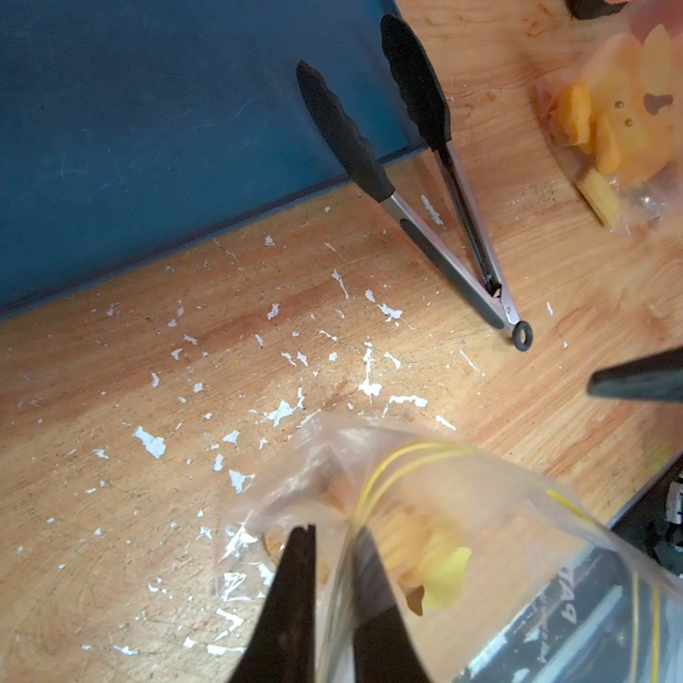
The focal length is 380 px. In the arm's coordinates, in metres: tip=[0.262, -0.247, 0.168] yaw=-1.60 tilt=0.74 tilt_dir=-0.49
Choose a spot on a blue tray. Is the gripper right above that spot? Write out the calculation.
Blue tray: pixel (15, 148)
Where the gripper would land: (243, 462)
Error right in the image ≈ -0.129 m
Error up in the image ≈ 0.160 m
Image right, in the arm's axes = (cos(yaw), sin(yaw)) = (cos(-1.60), sin(-1.60)) = (-0.029, -1.000)
Image up, in the arm's axes = (-sin(yaw), cos(yaw)) = (1.000, -0.029)
Move = error right · image right + error up · image up = -0.129 · (-0.029, -1.000) + 0.160 · (1.000, -0.029) = (0.164, 0.124) m
Target = tip + move = (0.262, -0.247) + (0.164, 0.124) = (0.426, -0.123) m
Length of the move = √(0.164² + 0.124²) = 0.206 m
Lined up (within 0.02 m)? 0.206 ≥ 0.02, so no
